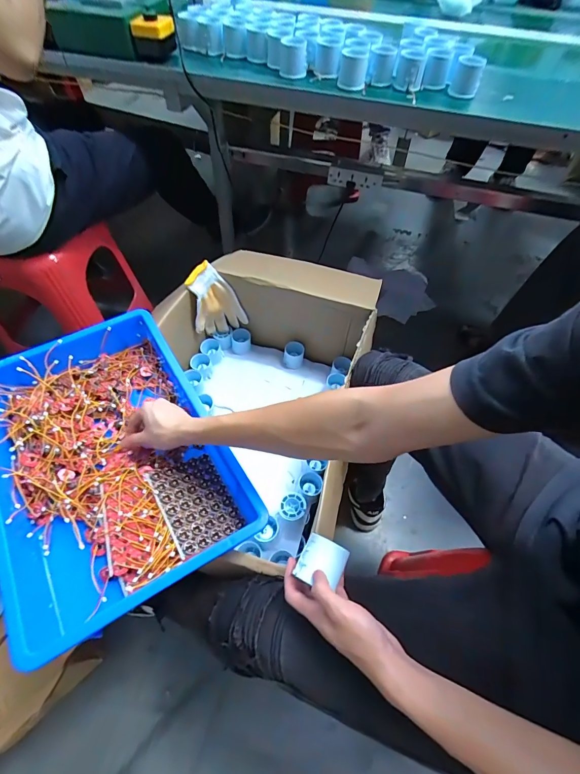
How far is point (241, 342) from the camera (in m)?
0.940
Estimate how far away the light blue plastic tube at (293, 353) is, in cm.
94.4
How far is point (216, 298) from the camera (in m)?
0.842
